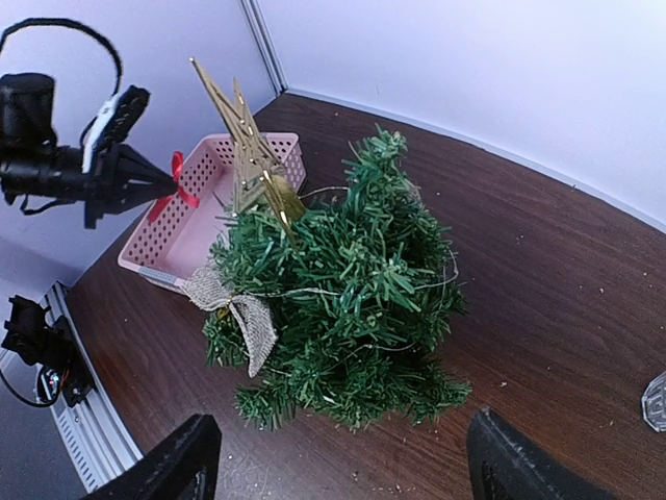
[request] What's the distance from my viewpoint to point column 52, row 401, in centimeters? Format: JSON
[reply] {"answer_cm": 43.0}
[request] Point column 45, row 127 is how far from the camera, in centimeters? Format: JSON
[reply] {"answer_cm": 24.6}
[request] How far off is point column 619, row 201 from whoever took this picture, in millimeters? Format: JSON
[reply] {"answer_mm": 438}
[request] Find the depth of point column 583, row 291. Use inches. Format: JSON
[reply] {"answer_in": 14.9}
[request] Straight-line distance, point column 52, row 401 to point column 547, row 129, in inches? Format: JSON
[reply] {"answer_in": 37.1}
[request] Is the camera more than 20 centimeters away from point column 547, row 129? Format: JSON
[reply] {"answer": true}
